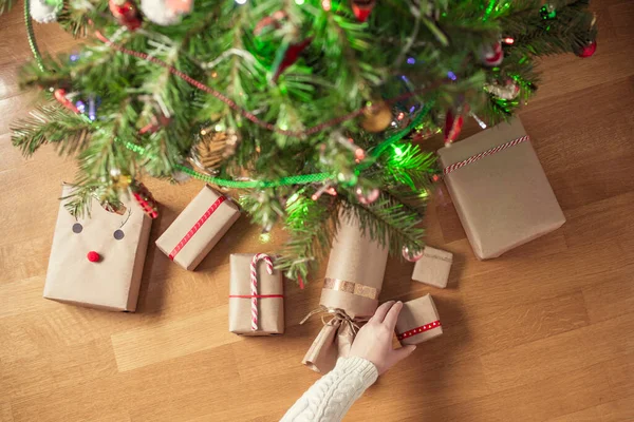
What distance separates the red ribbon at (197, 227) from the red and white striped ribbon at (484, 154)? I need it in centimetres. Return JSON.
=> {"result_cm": 53.8}
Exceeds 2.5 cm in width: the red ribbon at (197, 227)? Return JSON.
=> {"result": false}
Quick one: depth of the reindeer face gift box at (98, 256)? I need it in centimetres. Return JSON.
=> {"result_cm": 143.1}
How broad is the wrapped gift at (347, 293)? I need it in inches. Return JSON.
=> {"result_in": 3.9}
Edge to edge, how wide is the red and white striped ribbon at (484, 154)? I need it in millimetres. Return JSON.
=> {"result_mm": 9}
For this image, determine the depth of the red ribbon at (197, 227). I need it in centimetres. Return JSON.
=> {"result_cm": 144.4}
